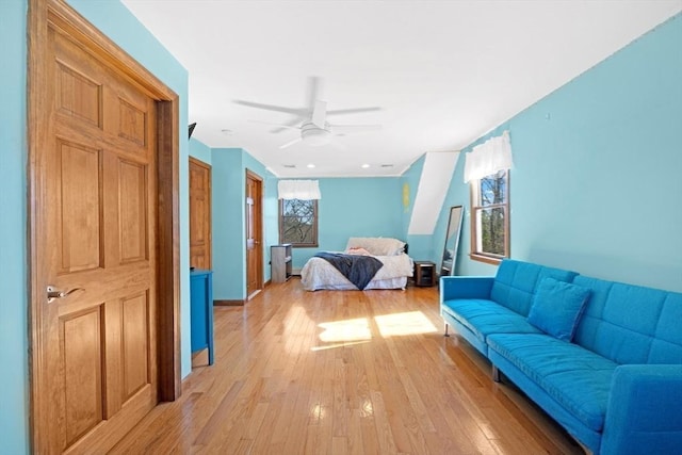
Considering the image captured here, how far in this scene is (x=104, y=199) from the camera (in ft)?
6.05

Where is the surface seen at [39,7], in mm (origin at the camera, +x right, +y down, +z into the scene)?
(-1174, -856, 1297)

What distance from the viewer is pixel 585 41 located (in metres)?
2.21

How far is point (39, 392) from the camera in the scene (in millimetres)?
1274

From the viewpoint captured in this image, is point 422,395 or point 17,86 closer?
point 17,86

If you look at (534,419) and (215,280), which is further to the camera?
(215,280)

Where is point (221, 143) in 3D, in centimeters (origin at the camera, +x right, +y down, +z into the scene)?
(-175, -123, 485)

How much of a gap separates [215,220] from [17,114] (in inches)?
158

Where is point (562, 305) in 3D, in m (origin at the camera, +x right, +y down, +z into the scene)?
(1.58, 0.56, 2.37)

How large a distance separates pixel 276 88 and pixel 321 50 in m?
0.74

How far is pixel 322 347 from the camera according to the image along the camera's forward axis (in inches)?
130

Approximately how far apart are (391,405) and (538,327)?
1.29 m

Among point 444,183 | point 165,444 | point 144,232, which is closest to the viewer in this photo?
point 165,444

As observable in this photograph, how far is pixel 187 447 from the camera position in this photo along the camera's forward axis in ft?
6.01

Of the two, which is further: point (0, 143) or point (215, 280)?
point (215, 280)

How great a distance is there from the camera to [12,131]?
1.19m

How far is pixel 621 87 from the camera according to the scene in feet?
7.55

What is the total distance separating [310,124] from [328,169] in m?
3.86

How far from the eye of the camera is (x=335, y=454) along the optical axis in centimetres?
176

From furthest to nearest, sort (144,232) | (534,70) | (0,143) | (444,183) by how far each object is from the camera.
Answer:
(444,183)
(534,70)
(144,232)
(0,143)

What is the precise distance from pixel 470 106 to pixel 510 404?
2.74 m

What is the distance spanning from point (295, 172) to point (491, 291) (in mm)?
5060

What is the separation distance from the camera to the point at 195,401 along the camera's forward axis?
2311 millimetres
